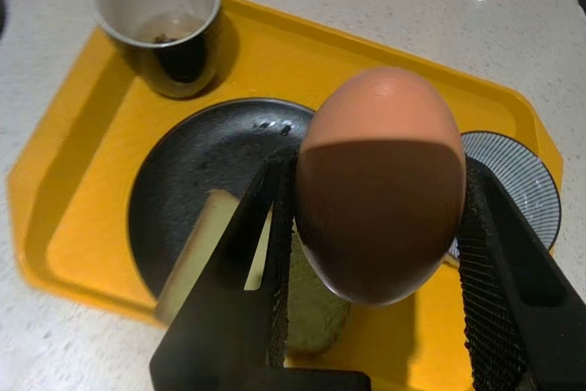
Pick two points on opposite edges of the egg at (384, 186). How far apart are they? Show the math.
Physical size: about 4.2 cm
Edges: (296, 186), (466, 186)
Size in the image = 466 - 296 = 170 px
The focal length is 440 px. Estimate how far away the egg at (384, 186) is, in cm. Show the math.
Depth = focal length * physical size / size in the image = 440 * 4.2 / 170 = 10.9 cm
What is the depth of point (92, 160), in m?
0.359
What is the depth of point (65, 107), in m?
0.346
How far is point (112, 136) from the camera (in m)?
0.367
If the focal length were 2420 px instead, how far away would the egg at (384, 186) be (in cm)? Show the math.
Depth = focal length * physical size / size in the image = 2420 * 4.2 / 170 = 59.8 cm
